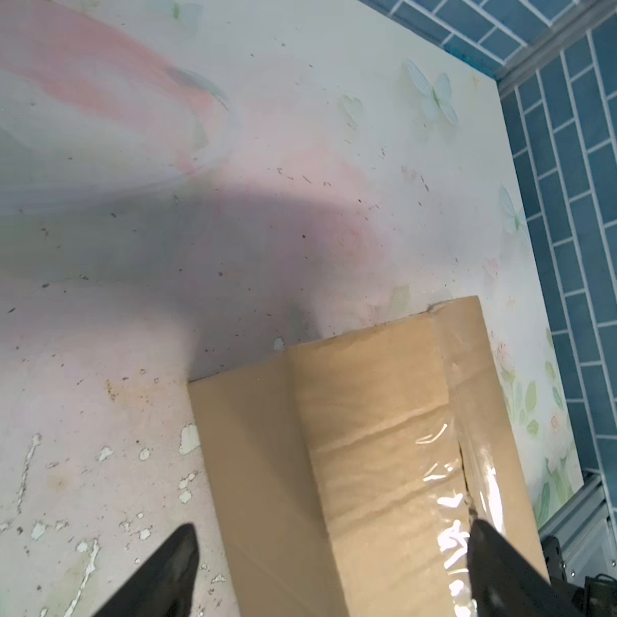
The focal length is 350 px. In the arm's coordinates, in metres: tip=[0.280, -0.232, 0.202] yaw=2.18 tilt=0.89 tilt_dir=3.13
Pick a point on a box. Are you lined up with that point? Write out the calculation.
Box: pixel (359, 442)
Spot straight below the gripper: (168, 466)
Error right in the image ≈ 0.028 m
Error up in the image ≈ 0.021 m
Image right, in the arm's axes = (cos(yaw), sin(yaw)) = (cos(2.18), sin(2.18)) = (-0.572, 0.820)
Image up, in the arm's axes = (-sin(yaw), cos(yaw)) = (-0.820, -0.572)
Move = error right · image right + error up · image up = 0.028 · (-0.572, 0.820) + 0.021 · (-0.820, -0.572) = (-0.033, 0.011) m
Goal = tip + move = (0.280, -0.232) + (-0.033, 0.011) = (0.247, -0.221) m
Length of the move = √((-0.033)² + 0.011²) = 0.035 m
Lined up (within 0.02 m)? 0.035 ≥ 0.02, so no
